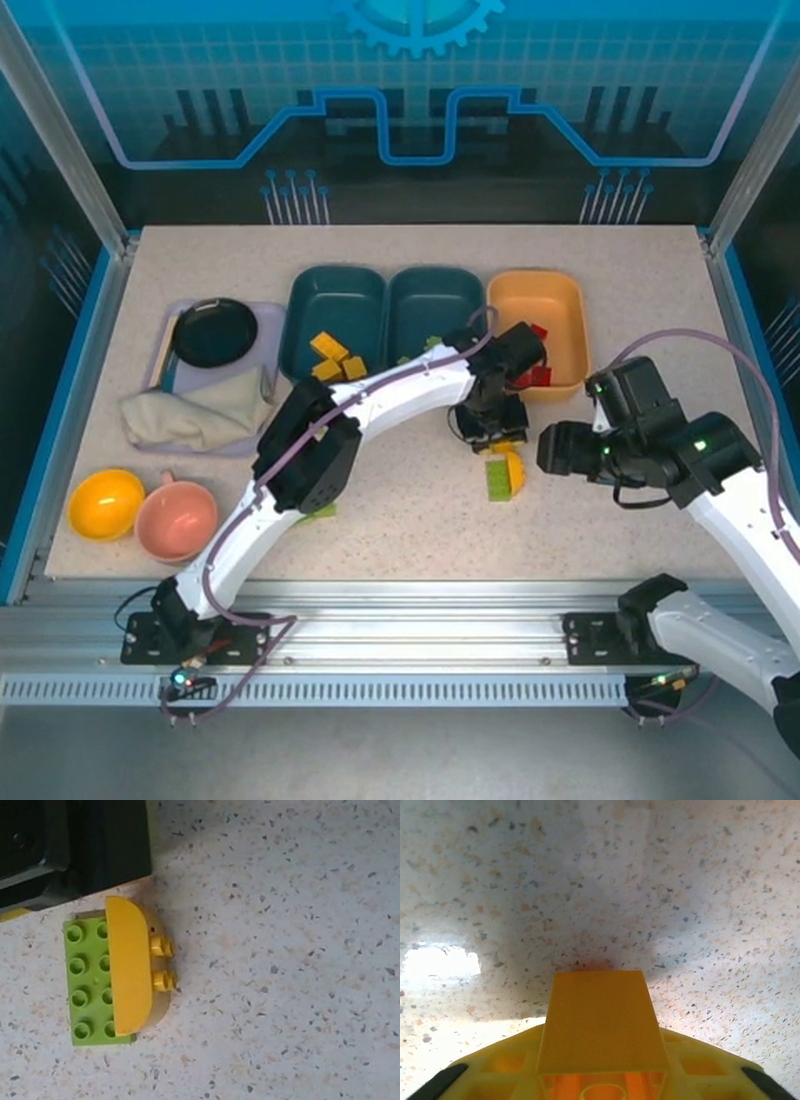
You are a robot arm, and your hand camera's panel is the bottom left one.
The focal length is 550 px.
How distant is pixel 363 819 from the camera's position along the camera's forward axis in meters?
0.257

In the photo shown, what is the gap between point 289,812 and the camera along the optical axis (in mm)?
263

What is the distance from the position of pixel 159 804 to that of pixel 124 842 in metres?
0.079

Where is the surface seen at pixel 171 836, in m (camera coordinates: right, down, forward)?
(-0.015, -0.055, 0.273)

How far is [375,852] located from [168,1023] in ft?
0.400

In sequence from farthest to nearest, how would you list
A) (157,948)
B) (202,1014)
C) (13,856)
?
(202,1014) > (157,948) > (13,856)

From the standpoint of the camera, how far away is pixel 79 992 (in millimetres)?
265

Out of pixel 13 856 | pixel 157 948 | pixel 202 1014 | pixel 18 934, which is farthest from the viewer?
pixel 18 934

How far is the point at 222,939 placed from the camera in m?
0.265

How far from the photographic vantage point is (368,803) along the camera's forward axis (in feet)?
0.844

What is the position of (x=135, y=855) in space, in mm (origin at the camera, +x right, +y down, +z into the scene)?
(-25, -36, 210)

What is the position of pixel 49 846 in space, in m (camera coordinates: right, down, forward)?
(-0.043, -0.030, 0.155)

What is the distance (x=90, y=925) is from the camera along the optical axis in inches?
10.54

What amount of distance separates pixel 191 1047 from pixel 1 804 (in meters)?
0.149

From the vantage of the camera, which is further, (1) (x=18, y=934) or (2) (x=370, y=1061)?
(1) (x=18, y=934)

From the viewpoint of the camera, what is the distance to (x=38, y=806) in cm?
15.7

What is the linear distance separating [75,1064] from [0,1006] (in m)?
0.054

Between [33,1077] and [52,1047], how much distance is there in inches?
0.77

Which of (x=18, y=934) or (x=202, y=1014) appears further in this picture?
(x=18, y=934)

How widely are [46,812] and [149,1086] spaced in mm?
157

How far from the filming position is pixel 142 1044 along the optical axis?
10.63 inches

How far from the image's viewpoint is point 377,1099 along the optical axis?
249 millimetres

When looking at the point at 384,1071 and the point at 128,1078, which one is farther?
the point at 128,1078
